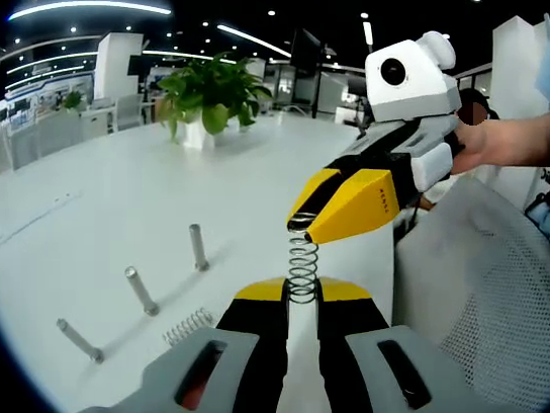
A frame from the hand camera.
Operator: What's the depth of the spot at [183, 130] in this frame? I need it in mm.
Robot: The depth is 608 mm.
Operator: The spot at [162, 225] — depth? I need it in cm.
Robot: The depth is 29.3 cm.
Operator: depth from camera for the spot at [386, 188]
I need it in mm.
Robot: It's about 95 mm away.
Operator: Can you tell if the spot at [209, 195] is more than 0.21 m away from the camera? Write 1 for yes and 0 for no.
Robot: 1
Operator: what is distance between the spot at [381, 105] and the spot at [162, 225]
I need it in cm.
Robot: It's about 32.0 cm.
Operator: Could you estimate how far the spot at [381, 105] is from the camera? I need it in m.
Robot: 0.154 m, roughly.
